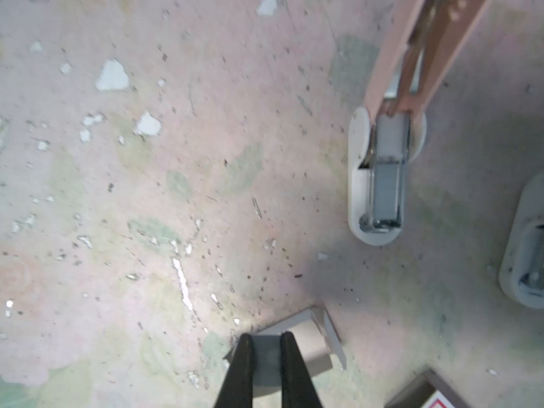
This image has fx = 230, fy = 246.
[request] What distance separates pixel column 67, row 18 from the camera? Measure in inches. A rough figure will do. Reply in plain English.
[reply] The distance between the lens and pixel column 67, row 18 is 6 inches.
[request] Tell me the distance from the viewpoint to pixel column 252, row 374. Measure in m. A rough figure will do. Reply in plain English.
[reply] The estimated depth of pixel column 252, row 374 from the camera is 0.07 meters.
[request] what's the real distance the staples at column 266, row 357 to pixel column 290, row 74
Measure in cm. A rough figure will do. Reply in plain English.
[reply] The estimated distance from pixel column 290, row 74 to the staples at column 266, row 357 is 13 centimeters.
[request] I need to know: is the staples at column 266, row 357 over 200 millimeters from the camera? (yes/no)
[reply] no
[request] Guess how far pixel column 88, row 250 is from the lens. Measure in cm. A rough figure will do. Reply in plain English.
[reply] From where the picture was taken, pixel column 88, row 250 is about 14 centimeters away.
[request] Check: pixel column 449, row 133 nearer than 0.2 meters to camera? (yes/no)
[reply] yes
